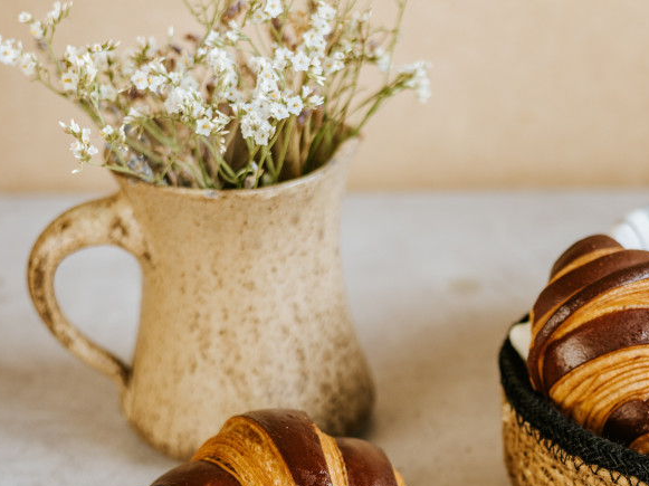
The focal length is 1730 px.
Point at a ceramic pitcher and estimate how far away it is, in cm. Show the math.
Pixel: (222, 304)
Endpoints: (34, 249), (358, 344)
Apparent size = √((358 - 34)² + (344 - 249)²) = 338 px
Real size ≈ 15.0 cm
Distance = focal length · real size / apparent size = 1730 · 15.0 / 338 = 76.8 cm
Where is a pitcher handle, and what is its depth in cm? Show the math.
Pixel: (68, 243)
Endpoints: (75, 355), (89, 200)
Apparent size = √((89 - 75)² + (355 - 200)²) = 156 px
Real size ≈ 6.9 cm
Distance = focal length · real size / apparent size = 1730 · 6.9 / 156 = 76.5 cm
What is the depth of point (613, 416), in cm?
70.0
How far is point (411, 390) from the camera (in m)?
0.894
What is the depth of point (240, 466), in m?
0.666
